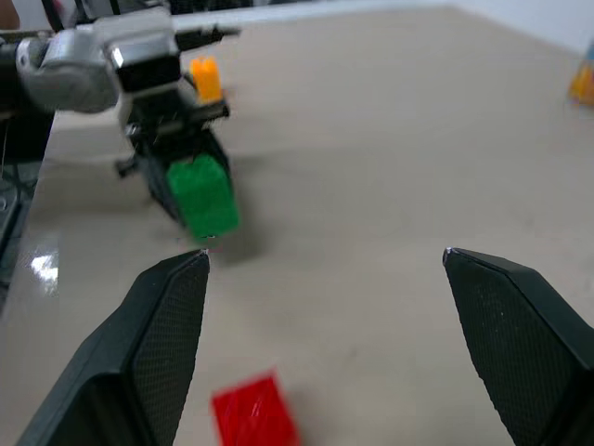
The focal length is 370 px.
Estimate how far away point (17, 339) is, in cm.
22.9
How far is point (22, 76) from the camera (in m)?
0.301
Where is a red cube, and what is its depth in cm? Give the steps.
Pixel: (252, 415)
Edges: (219, 432), (287, 408)
Size in pixels = √((287 - 219)² + (432 - 408)²) = 72 px
True size ≈ 3.1 cm
Depth = focal length × true size / size in pixels = 370 × 3.1 / 72 = 15.9 cm
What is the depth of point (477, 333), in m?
0.085
